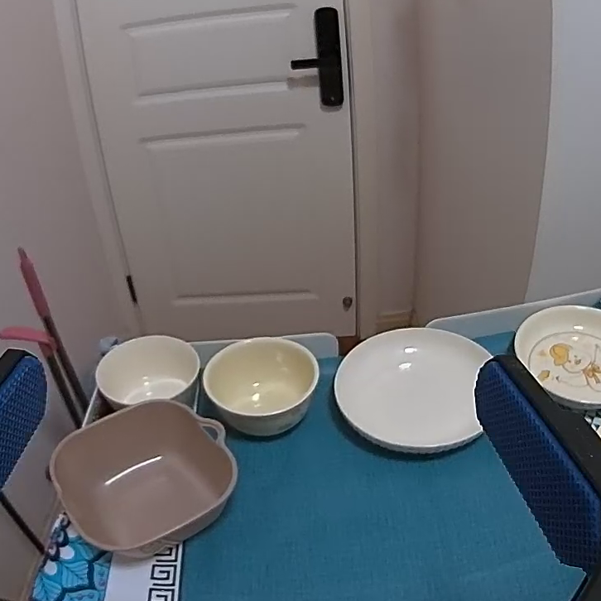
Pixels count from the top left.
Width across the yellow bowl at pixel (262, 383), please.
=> 12.5 cm
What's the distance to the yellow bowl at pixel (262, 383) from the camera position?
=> 56.9 cm
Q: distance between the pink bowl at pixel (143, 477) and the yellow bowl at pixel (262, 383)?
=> 17.4 cm
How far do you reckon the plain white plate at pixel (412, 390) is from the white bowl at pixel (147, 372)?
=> 31.7 cm
